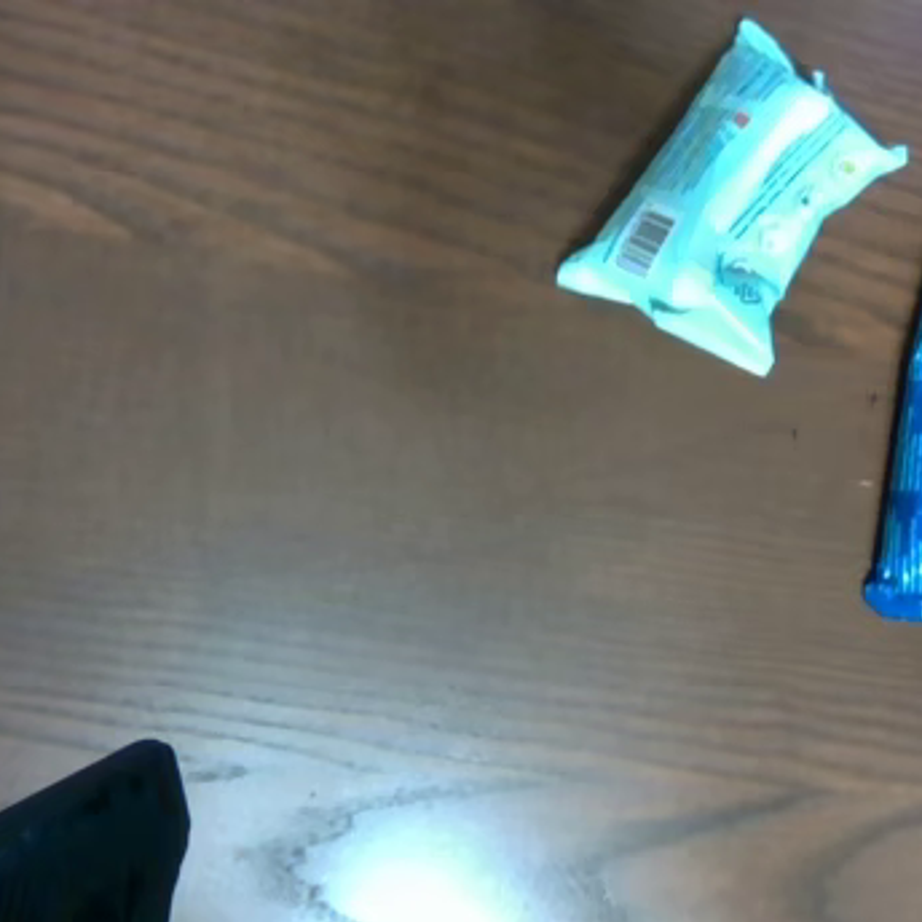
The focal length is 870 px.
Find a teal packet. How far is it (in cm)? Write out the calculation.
Location: (767, 159)
Edges: (659, 325), (830, 94)
Size in the image = sqrt((830 - 659)^2 + (325 - 94)^2) = 287 px
Physical size ≈ 10.5 cm
Distance = focal length * physical size / size in the image = 870 * 10.5 / 287 = 31.8 cm
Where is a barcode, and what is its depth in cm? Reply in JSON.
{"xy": [644, 242], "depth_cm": 31.0}
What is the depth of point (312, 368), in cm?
31.5
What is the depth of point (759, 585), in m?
0.35
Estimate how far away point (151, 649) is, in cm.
30.3
